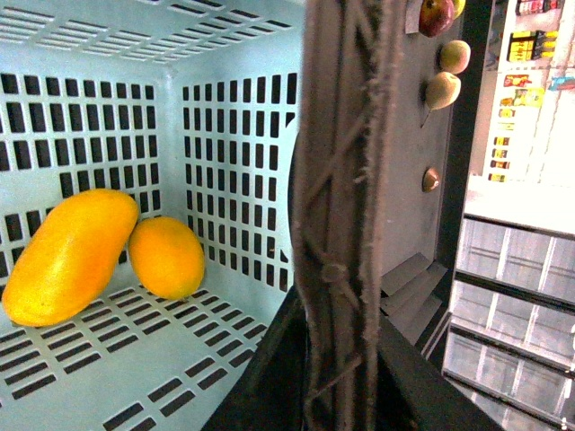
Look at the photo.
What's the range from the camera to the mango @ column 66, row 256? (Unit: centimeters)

approximately 26.5 cm

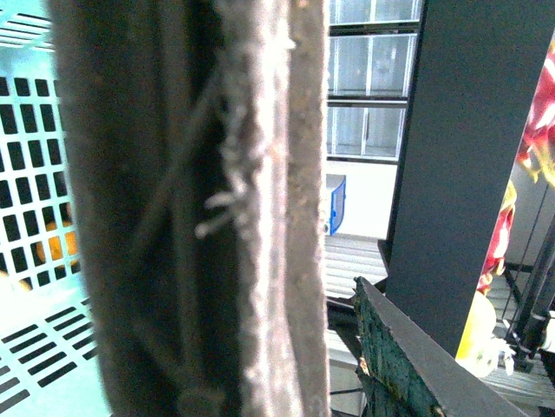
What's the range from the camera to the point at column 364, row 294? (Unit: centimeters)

approximately 9.0 cm

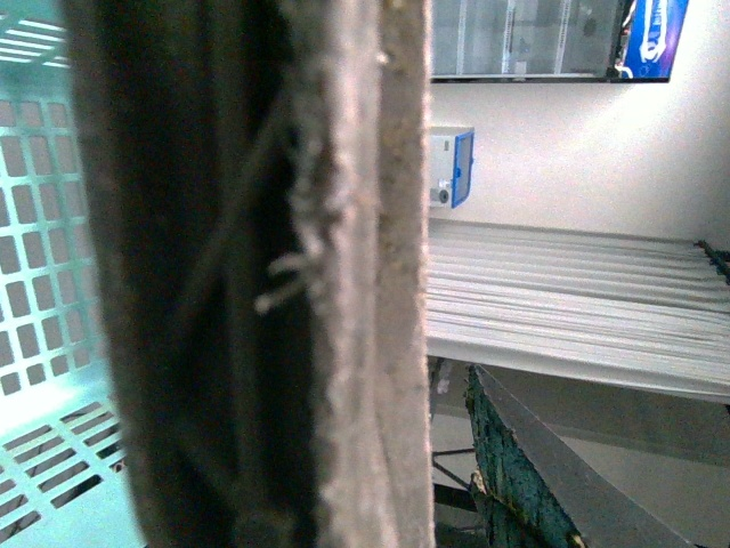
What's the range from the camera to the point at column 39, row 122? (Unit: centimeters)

approximately 25.7 cm

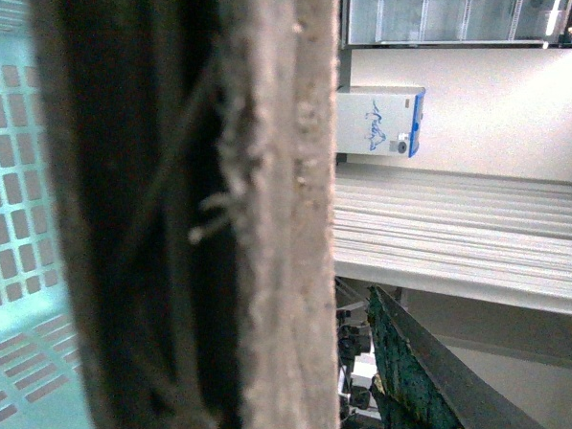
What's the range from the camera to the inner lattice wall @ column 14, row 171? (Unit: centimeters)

approximately 27.0 cm

